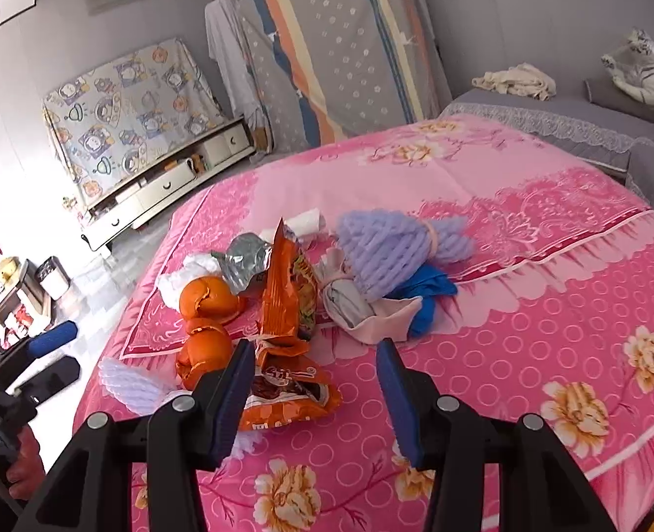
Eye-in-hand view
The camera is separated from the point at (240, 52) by 223 centimeters.
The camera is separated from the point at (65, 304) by 177 centimeters.
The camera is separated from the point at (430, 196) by 35 centimeters.
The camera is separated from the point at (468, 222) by 29 centimeters.
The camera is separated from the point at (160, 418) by 6 centimeters.
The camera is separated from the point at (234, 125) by 271 centimeters.
